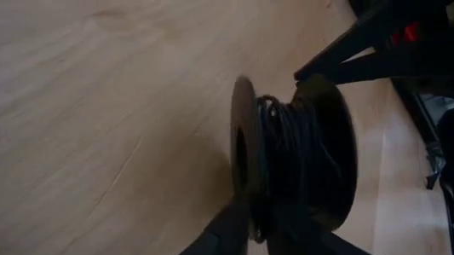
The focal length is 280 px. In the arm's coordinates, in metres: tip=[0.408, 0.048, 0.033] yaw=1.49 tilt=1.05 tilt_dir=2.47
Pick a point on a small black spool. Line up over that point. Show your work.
Small black spool: pixel (330, 199)
Spot straight below the gripper: (256, 203)
Offset right in the picture ≈ 0.016 m
Offset up in the picture ≈ 0.000 m
Picture right, in the arm's axes = (cos(yaw), sin(yaw)) = (cos(1.49), sin(1.49)) = (0.081, 0.997)
Picture up, in the arm's axes = (-sin(yaw), cos(yaw)) = (-0.997, 0.081)
Move = offset right × picture right + offset up × picture up = 0.016 × (0.081, 0.997) + 0.000 × (-0.997, 0.081) = (0.001, 0.016) m
Target = tip + move = (0.408, 0.048) + (0.001, 0.016) = (0.409, 0.064) m
Length of the move = √(0.001² + 0.016²) = 0.016 m
Lined up already (within 0.02 m)? 0.016 < 0.02, so yes
